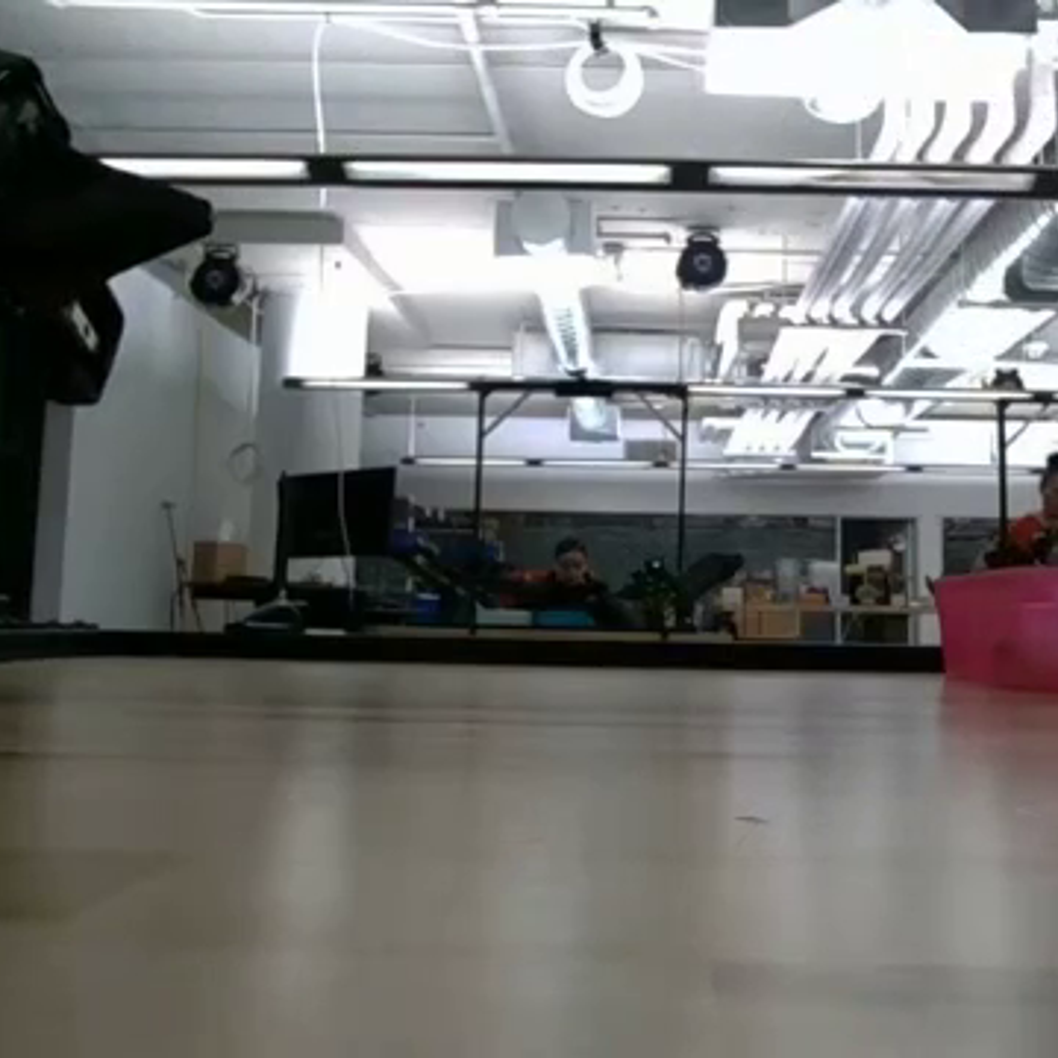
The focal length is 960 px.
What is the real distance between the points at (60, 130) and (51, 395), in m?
0.122
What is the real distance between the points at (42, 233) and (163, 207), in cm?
4.5
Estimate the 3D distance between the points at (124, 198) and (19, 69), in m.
0.093
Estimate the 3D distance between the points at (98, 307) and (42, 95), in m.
0.095
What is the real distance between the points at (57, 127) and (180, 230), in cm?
11.1
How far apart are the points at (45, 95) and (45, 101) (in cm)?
0.4
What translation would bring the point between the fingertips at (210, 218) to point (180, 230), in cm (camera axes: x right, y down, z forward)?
-0.9, 0.7, -0.6
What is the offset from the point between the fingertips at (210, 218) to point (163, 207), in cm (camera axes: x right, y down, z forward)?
-1.4, -0.1, -1.1
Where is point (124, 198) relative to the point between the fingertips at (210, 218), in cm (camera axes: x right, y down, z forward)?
-2.7, -0.3, -1.5
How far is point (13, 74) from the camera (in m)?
0.409
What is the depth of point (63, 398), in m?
0.446
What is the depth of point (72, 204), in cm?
37.3
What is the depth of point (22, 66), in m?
0.412
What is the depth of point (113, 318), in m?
0.478
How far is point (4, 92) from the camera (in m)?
0.408
